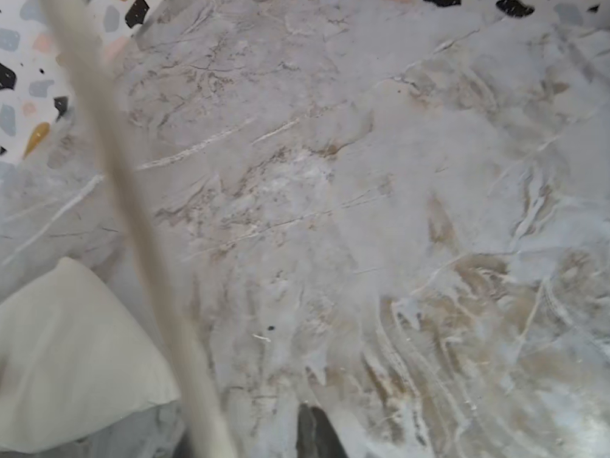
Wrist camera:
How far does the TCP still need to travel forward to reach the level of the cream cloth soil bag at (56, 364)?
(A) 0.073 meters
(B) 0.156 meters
B
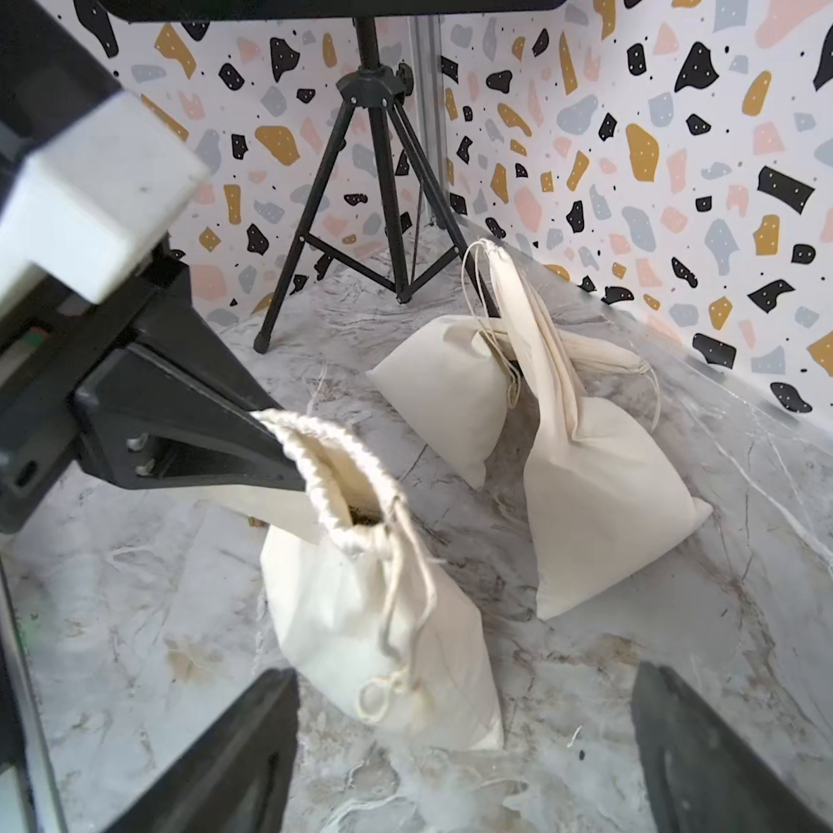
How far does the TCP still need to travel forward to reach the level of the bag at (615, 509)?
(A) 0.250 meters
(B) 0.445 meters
A
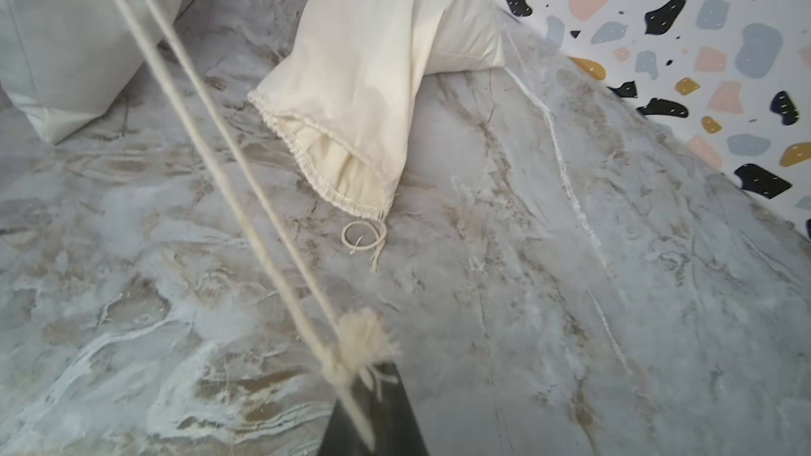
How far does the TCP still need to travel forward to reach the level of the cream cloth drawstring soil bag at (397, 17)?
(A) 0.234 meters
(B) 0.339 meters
A
